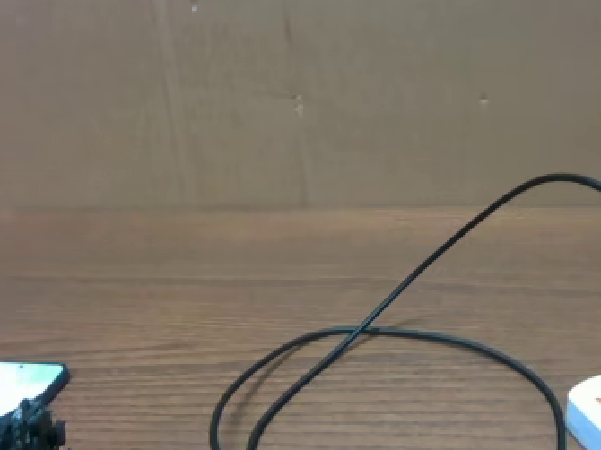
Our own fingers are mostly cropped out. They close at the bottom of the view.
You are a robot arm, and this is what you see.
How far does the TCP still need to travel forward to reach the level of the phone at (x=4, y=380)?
around 248 mm
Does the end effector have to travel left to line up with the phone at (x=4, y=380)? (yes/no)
yes
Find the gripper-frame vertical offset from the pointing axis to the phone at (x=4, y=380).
196 mm down
